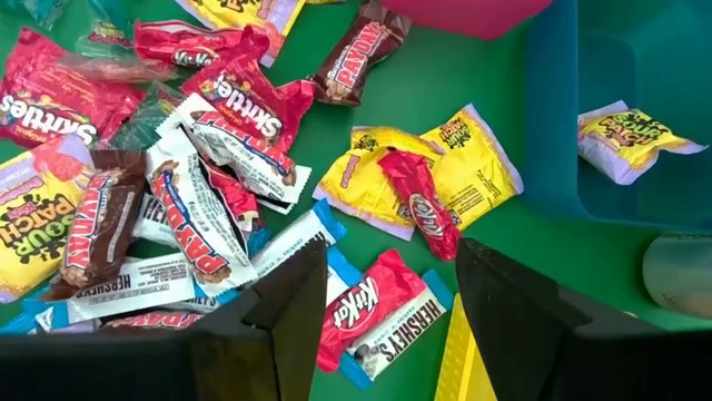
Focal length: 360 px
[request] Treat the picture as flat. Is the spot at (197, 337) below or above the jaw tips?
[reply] below
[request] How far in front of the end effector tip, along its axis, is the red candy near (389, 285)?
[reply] approx. 11.9 cm
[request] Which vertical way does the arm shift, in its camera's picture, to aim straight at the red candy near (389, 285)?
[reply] down
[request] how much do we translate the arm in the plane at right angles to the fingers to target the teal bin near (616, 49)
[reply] 22.2 cm right, then 6.9 cm up
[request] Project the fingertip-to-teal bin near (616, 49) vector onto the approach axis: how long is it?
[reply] approx. 25.0 cm
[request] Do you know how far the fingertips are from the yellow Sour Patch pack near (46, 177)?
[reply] approx. 23.7 cm
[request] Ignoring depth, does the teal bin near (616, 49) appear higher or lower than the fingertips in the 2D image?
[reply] higher
